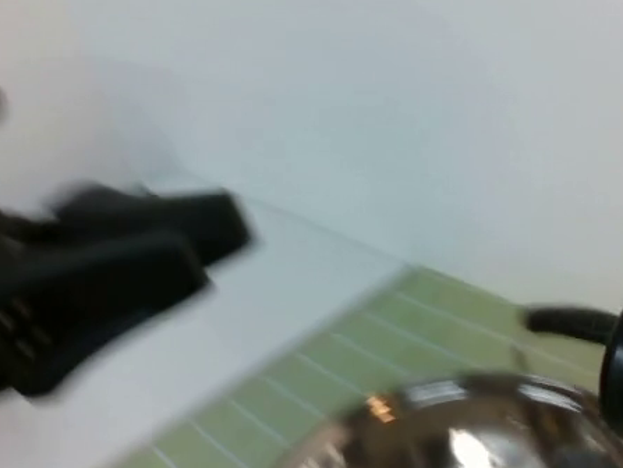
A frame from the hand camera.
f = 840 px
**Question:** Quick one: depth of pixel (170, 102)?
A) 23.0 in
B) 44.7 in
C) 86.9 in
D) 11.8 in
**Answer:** B

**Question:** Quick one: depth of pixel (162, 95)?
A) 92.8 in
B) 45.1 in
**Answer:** B

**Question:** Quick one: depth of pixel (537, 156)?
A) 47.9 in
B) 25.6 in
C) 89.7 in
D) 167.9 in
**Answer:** B

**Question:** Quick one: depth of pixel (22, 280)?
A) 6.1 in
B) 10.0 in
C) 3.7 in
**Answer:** B

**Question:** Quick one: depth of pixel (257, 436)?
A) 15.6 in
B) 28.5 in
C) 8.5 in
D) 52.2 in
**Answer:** B

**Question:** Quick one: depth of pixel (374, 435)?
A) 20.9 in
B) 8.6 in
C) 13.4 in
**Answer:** A

